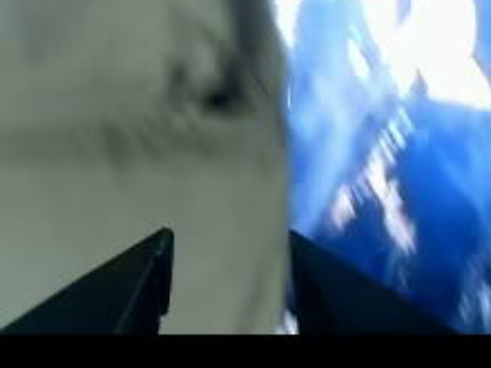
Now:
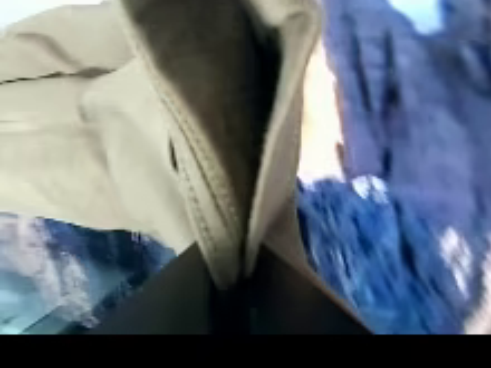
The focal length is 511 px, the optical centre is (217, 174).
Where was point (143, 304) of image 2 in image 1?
on the gripper
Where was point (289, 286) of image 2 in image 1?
on the gripper
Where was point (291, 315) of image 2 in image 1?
on the gripper
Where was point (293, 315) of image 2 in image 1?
on the gripper
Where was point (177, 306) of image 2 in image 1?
on the gripper
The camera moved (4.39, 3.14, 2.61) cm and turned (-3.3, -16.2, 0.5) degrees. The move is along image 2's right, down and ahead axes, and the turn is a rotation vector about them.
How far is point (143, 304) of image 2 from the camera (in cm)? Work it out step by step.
Same point in image 1: it moves with the camera, so can't triangulate
Estimated depth ≈ 11.0 cm
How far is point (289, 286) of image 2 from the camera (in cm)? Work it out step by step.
Same point in image 1: it moves with the camera, so can't triangulate
Estimated depth ≈ 11.7 cm
